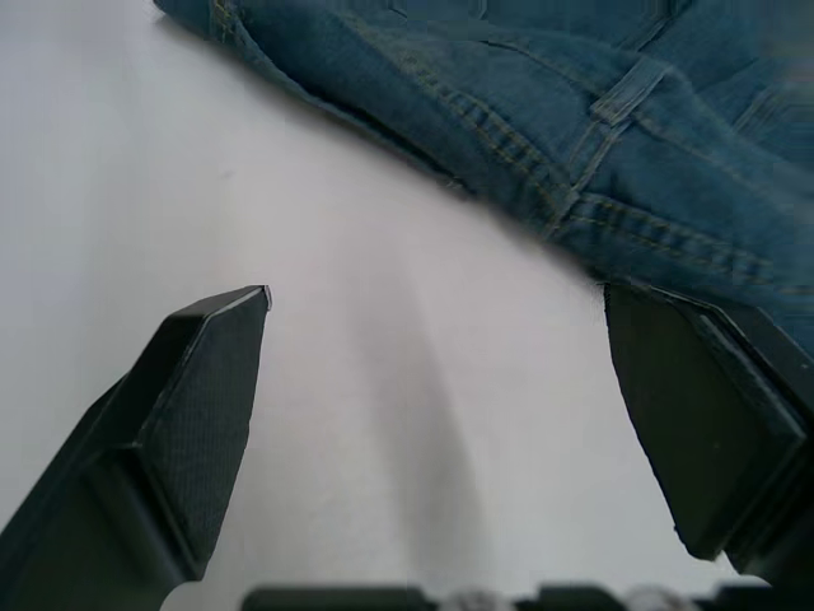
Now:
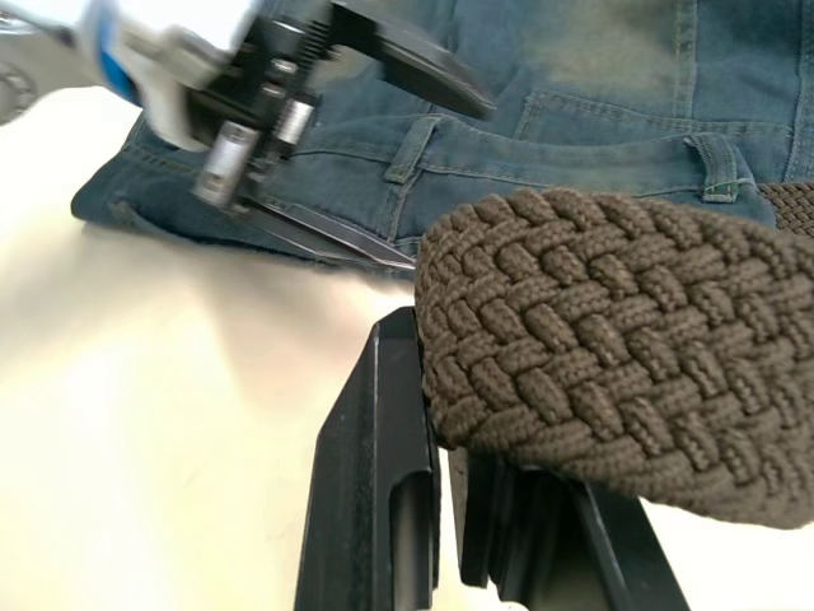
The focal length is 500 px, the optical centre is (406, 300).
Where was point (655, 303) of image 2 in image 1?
moved
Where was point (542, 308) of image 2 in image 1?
moved
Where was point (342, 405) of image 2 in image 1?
on the gripper
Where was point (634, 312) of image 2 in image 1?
moved
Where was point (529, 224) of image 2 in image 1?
moved
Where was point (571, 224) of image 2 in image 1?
moved
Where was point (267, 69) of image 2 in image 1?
out of view
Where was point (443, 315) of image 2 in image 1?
moved
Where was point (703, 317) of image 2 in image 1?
moved
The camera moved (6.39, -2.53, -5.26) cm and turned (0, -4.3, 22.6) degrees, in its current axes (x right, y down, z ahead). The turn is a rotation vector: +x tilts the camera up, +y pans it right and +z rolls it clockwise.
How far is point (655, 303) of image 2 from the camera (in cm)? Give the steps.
Same point in image 1: it moved, so can't triangulate
Depth by eye ≈ 6.0 cm
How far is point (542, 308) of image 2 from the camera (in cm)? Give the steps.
Same point in image 1: it moved, so can't triangulate
Depth by eye ≈ 6.2 cm
